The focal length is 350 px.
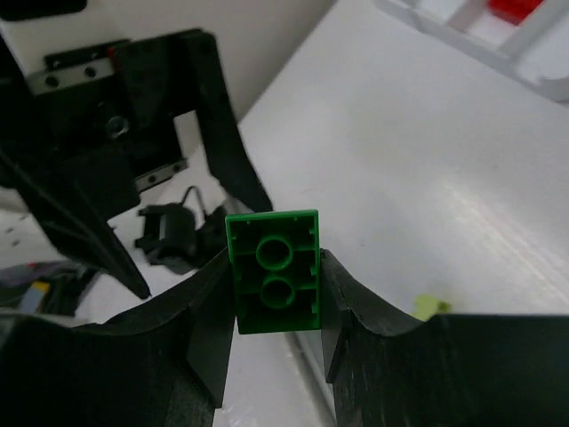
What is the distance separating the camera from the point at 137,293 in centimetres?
17.8

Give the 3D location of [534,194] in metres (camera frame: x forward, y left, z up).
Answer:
(0.312, -0.219, 0.015)

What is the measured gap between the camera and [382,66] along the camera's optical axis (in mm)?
486

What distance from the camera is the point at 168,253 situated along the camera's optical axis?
17.94 inches

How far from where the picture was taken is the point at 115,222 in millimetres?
455

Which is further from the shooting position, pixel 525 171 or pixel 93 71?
pixel 525 171

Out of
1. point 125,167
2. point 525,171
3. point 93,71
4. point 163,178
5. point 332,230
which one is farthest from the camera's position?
point 332,230

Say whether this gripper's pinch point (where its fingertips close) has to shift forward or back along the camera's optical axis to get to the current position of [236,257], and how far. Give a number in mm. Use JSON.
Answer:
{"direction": "back", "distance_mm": 27}

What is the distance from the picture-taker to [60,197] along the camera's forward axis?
17.0cm

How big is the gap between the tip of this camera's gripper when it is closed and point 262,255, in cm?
3.0

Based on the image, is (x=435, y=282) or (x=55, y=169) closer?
(x=55, y=169)

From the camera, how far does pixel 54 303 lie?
7.438 feet

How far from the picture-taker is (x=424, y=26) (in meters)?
0.439

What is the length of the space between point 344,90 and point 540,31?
245mm

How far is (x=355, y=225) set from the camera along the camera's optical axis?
1.416 feet

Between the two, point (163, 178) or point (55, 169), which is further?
point (163, 178)

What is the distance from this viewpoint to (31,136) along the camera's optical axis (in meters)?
0.167

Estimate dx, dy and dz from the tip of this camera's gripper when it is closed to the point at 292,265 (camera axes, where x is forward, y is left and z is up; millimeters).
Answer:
(-24, -6, 0)

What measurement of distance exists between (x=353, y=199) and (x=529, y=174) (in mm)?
191

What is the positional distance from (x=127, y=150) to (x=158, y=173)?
1.01 inches

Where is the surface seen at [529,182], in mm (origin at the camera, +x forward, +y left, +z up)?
(318, -218, 26)

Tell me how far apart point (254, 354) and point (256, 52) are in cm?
53.6

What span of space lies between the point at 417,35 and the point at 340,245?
0.982 ft

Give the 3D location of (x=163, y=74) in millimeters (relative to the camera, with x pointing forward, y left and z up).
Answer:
(215, 80, 85)

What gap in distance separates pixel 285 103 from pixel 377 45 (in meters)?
0.180

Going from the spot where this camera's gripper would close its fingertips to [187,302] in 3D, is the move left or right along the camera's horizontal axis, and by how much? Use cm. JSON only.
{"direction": "left", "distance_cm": 2.0}

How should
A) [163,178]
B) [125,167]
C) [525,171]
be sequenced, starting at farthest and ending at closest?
1. [525,171]
2. [163,178]
3. [125,167]
